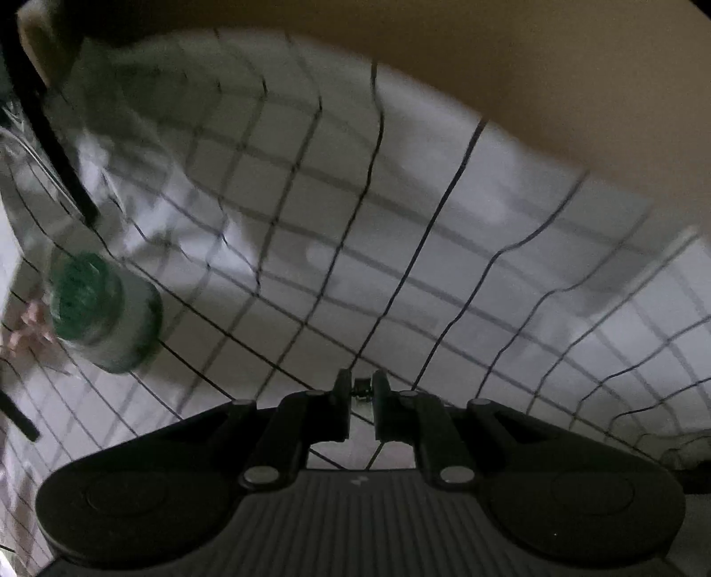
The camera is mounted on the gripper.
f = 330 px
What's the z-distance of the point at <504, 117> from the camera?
~134 mm
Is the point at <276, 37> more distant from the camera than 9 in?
no
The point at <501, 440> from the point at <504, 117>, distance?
~146 mm
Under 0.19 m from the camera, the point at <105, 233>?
no
